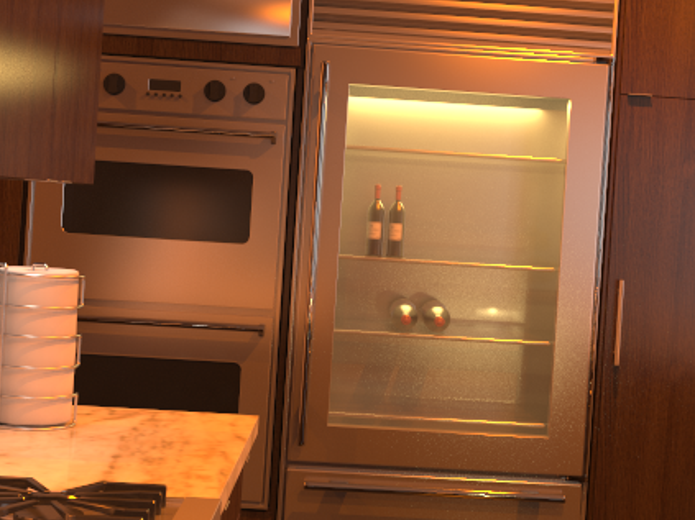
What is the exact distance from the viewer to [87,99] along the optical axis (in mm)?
2918

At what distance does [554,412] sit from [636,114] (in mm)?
922

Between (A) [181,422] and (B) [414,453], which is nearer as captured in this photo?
(A) [181,422]

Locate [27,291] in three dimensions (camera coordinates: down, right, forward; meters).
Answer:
(0.06, -0.58, 2.71)

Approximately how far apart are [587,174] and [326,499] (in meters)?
1.23

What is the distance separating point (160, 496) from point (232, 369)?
2.26m

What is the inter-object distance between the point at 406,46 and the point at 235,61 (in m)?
0.50

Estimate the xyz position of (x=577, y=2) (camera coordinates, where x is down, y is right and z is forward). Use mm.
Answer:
(-767, 683, 4280)

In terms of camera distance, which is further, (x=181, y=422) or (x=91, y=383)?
(x=91, y=383)

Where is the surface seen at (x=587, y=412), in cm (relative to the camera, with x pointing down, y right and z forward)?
(45, 71, 430)

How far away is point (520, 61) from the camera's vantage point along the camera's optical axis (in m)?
4.26

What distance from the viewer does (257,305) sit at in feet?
14.1

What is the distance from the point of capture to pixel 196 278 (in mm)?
4305

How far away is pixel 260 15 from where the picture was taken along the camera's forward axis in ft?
14.0

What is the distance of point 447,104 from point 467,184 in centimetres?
25

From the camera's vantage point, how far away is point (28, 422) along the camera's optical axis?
2.72 meters

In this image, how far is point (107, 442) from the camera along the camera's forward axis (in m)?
2.64

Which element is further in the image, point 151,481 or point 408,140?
point 408,140

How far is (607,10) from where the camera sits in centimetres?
429

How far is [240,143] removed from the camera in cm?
429

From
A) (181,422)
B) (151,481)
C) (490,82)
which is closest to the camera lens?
(151,481)

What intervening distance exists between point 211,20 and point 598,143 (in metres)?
1.19

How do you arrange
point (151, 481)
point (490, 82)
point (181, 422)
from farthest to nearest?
point (490, 82) > point (181, 422) > point (151, 481)
